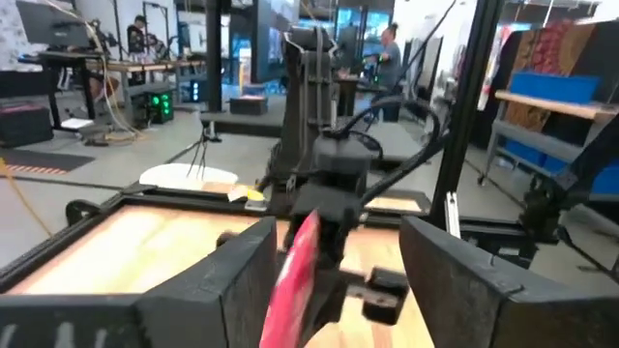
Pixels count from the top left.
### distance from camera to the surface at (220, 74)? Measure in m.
about 1.070m

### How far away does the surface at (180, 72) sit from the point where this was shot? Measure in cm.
about 527.2cm

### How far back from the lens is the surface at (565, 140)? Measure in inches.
about 107.2in

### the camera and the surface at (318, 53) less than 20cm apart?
nope

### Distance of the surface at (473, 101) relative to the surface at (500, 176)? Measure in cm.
about 361.5cm

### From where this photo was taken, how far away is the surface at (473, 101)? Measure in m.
about 0.617m

